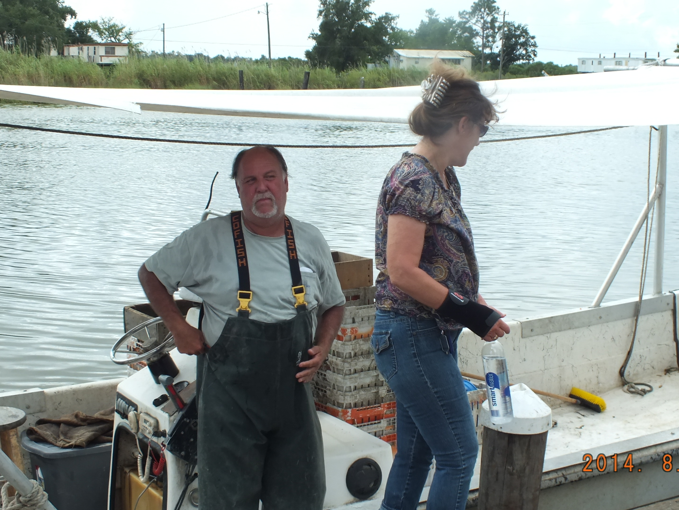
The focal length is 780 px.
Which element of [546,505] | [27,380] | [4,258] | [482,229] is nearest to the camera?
[546,505]

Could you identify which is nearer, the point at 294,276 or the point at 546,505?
the point at 294,276

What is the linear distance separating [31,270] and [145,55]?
30.0 ft

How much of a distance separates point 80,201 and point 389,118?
11530mm

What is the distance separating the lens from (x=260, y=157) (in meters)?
2.37

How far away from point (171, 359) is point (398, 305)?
3.25 ft

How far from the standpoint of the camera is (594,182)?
17.7m

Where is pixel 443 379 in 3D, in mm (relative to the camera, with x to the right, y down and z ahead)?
(301, 359, 2250)

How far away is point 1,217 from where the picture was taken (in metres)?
12.0

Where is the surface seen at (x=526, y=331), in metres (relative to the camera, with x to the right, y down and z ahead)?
(1.10, 0.45, 4.58)

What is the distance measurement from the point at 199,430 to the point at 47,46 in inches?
670

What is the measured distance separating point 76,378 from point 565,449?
170 inches

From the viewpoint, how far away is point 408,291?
2.15m

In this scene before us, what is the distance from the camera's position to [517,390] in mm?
2649

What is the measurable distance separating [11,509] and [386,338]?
124 centimetres

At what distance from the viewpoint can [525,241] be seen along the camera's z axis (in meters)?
12.4

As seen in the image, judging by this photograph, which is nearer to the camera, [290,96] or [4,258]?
[290,96]

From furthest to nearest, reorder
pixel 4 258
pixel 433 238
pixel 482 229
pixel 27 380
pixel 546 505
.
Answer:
pixel 482 229
pixel 4 258
pixel 27 380
pixel 546 505
pixel 433 238

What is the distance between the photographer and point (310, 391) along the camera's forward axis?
246 centimetres

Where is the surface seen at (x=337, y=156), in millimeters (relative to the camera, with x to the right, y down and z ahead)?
(-41, -2520, 19969)

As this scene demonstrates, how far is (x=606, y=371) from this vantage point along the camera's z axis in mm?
4970

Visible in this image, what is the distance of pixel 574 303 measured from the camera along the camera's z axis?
9584mm

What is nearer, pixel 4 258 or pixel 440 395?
pixel 440 395
